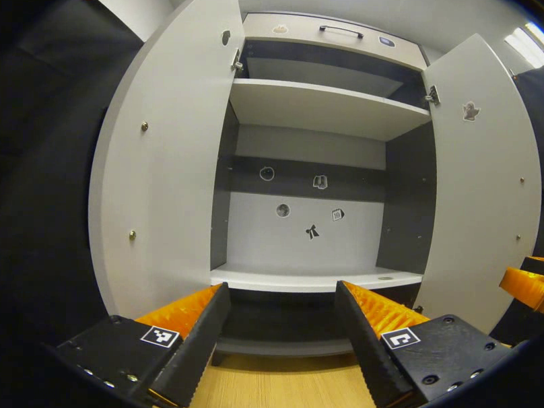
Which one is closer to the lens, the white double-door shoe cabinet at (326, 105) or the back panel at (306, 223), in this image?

the white double-door shoe cabinet

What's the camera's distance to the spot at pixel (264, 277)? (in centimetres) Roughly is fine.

approximately 45 cm

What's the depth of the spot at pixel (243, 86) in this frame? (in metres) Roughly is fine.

approximately 0.38 m

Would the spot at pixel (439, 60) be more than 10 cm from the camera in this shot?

yes

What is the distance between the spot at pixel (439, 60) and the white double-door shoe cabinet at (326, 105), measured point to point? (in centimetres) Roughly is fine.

approximately 33 cm

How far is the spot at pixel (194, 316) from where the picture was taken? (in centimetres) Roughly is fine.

approximately 10 cm

